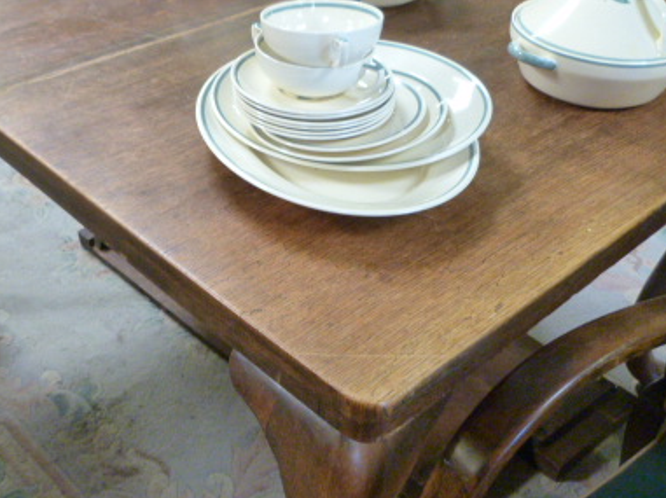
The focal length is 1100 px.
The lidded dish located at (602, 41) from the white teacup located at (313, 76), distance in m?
0.37

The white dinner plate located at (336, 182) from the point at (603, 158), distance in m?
0.33

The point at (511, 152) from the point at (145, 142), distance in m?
0.42

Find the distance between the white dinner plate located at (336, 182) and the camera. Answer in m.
1.18

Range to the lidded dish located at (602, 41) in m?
1.31

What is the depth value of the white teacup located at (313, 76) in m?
1.19

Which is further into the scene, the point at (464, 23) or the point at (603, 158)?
point at (464, 23)

